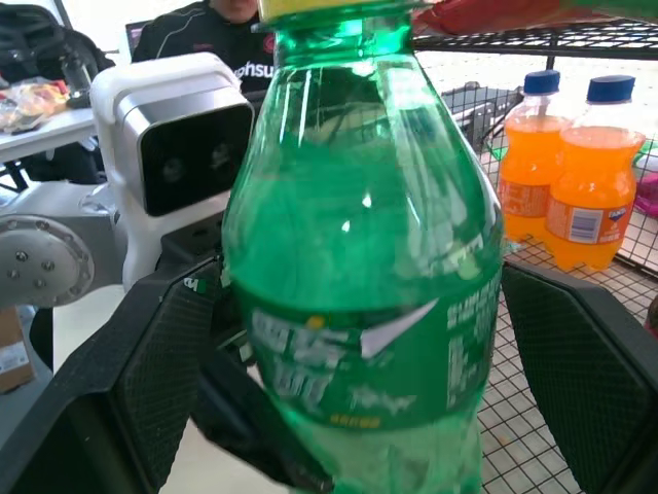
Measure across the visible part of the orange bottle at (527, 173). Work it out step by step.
Actual size: about 15.8 cm
Endpoints: (514, 241), (548, 70)
Apparent size = sqrt((548 - 514)^2 + (241 - 70)^2) = 174 px
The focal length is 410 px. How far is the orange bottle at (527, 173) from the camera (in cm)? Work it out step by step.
Depth = focal length * actual size / apparent size = 410 * 15.8 / 174 = 37.2 cm
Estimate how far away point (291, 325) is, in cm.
7.7
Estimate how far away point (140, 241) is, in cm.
14.7
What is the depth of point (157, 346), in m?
0.07
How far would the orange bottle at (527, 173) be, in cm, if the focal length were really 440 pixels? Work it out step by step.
Depth = focal length * actual size / apparent size = 440 * 15.8 / 174 = 40.0 cm
